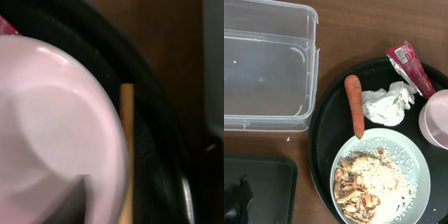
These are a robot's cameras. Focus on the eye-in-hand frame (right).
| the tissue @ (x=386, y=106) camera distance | 14.9 in |
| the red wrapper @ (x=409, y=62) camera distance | 16.0 in |
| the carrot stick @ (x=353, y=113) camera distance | 14.4 in |
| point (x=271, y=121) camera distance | 11.7 in |
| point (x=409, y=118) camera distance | 16.2 in |
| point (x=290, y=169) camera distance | 14.1 in |
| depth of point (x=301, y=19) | 13.9 in |
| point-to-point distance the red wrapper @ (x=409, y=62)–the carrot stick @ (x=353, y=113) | 6.5 in |
